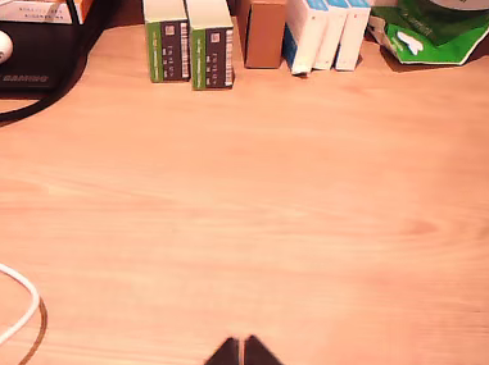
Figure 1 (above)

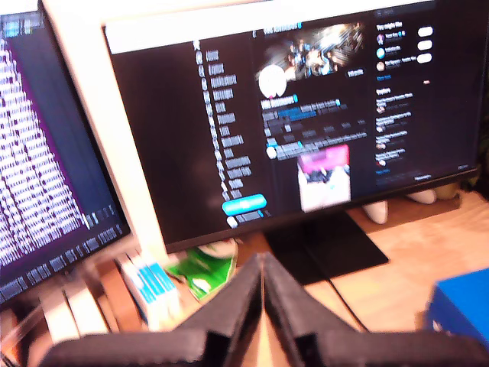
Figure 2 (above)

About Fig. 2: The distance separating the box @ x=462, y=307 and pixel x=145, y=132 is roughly 0.431 meters.
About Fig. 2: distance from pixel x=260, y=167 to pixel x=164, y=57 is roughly 0.192 meters
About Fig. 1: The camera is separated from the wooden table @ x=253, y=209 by 0.340 meters.
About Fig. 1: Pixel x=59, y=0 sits 0.492 meters from the camera.
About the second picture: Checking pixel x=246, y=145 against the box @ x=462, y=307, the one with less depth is the box @ x=462, y=307.
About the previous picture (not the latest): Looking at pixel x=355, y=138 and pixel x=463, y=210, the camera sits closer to pixel x=463, y=210.
